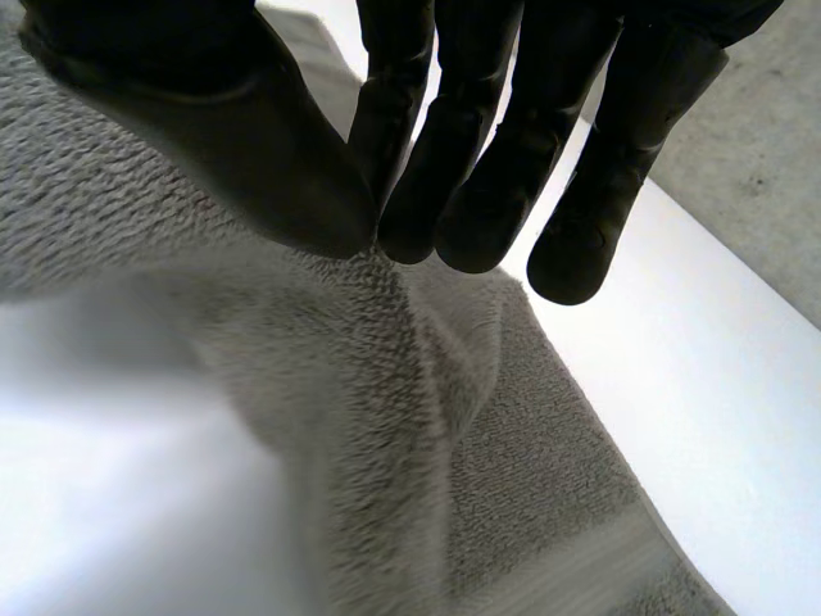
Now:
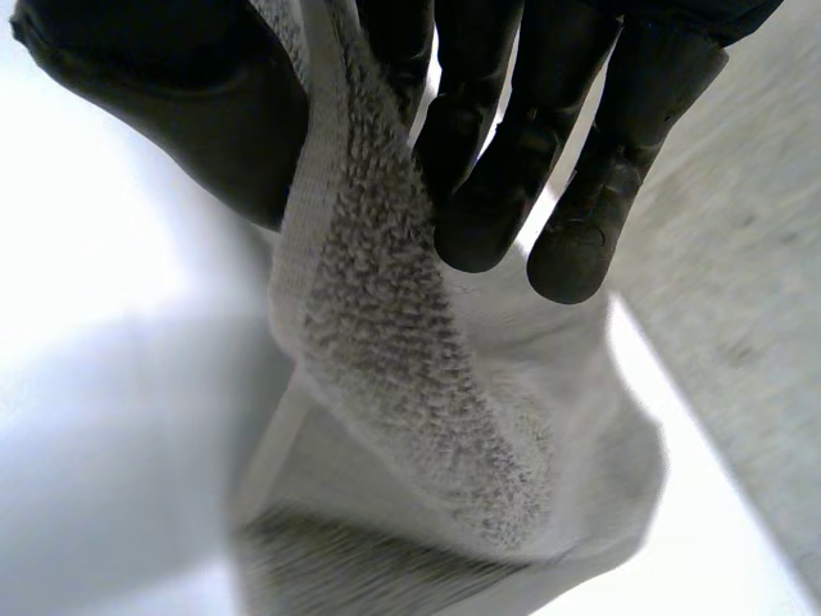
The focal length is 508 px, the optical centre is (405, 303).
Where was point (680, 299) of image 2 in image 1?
[692, 154]
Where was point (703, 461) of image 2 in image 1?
[743, 282]
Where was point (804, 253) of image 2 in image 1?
[791, 81]
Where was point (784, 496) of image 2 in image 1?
[818, 289]
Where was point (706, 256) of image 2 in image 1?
[705, 110]
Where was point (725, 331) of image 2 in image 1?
[738, 170]
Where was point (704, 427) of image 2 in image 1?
[740, 255]
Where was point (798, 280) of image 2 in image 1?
[791, 106]
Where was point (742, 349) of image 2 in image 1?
[756, 181]
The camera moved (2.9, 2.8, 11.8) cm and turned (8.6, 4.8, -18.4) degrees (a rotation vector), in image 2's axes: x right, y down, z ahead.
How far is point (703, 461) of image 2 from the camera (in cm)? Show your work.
Same point in image 1: (743, 282)
Lens distortion: small
Without the rotation = (743, 282) rotated by (-8.6, -4.8, 18.4) degrees = (669, 455)
Disparity in x = 669 - 703 = -34 px
Pixels from centre = 669 - 405 = 264 px
Depth = (focal length × move right - pixels from centre × move ahead) / disparity = (508 × 2.9 - 264 × 11.8) / (-34) = (1473.2 - 3115.2) / (-34) = -1642 / (-34) = 48.3 cm
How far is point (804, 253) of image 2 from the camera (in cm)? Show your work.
Same point in image 1: (791, 81)
Lens distortion: small
Without the rotation = (791, 81) rotated by (-8.6, -4.8, 18.4) degrees = (750, 288)
Disparity in x = 750 - 804 = -54 px
Pixels from centre = 750 - 405 = 345 px
Depth = (focal length × move right - pixels from centre × move ahead) / disparity = (508 × 2.9 - 345 × 11.8) / (-54) = (1473.2 - 4071) / (-54) = -2597.8 / (-54) = 48.1 cm
